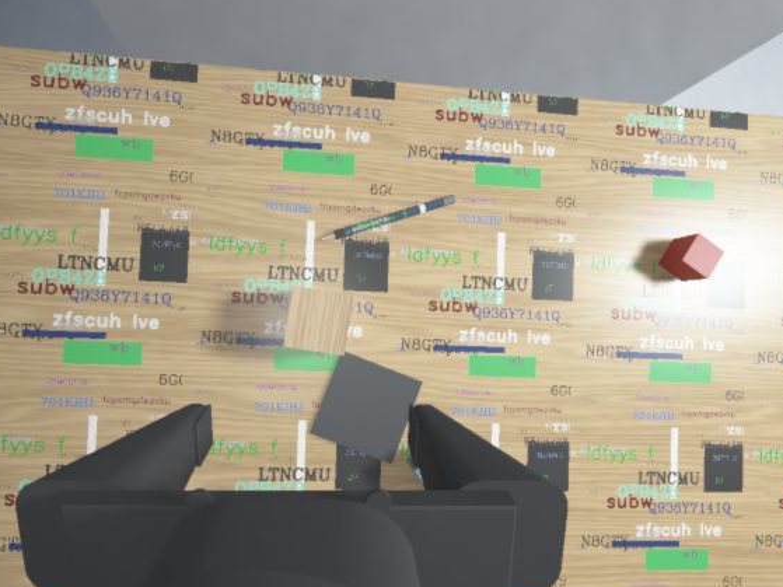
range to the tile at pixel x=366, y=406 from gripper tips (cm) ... 31.6
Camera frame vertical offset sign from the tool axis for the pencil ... up
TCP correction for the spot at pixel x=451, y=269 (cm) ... right 11.9; up 0.6
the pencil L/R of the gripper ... right
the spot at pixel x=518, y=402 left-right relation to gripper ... right
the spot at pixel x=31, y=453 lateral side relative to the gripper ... left
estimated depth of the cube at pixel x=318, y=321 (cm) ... 40.9
